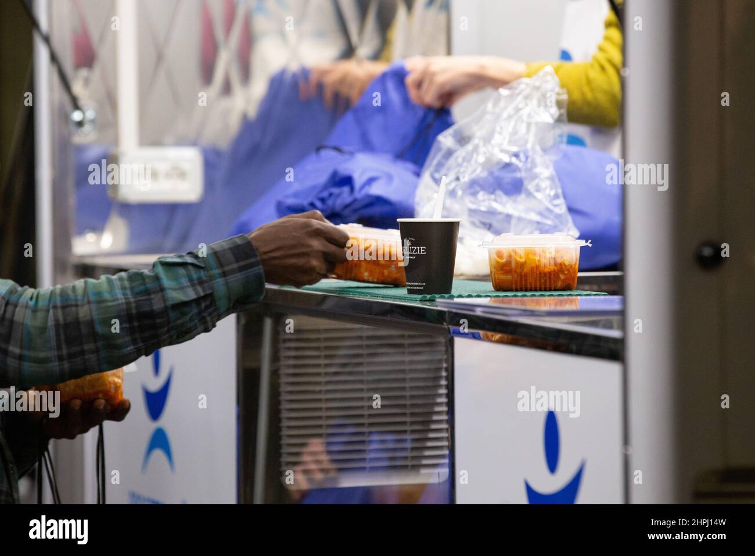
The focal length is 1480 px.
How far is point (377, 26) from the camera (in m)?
3.056
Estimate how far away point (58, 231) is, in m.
3.045
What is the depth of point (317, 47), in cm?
308.1
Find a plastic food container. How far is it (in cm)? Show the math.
Position in the image: (534, 262)
Opposite edges: (488, 262), (578, 260)
Apparent size = √((578 − 488)² + (262 − 260)²) = 90 px
Real size ≈ 11.3 cm
Distance = focal length × real size / apparent size = 1480 × 11.3 / 90 = 185.8 cm
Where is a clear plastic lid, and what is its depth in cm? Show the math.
Position in the image: (535, 241)
Opposite edges: (480, 246), (591, 239)
Apparent size = √((591 − 480)² + (246 − 239)²) = 111 px
Real size ≈ 14.1 cm
Distance = focal length × real size / apparent size = 1480 × 14.1 / 111 = 188.0 cm
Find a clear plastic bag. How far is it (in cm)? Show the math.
Position in the image: (500, 168)
Opposite edges: (455, 273), (550, 67)
Apparent size = √((550 − 455)² + (273 − 67)²) = 227 px
Real size ≈ 34.1 cm
Distance = focal length × real size / apparent size = 1480 × 34.1 / 227 = 222.3 cm
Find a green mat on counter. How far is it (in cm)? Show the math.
Position in the image: (456, 291)
Opposite edges: (304, 289), (606, 293)
Apparent size = √((606 − 304)² + (293 − 289)²) = 302 px
Real size ≈ 39.5 cm
Distance = focal length × real size / apparent size = 1480 × 39.5 / 302 = 193.6 cm
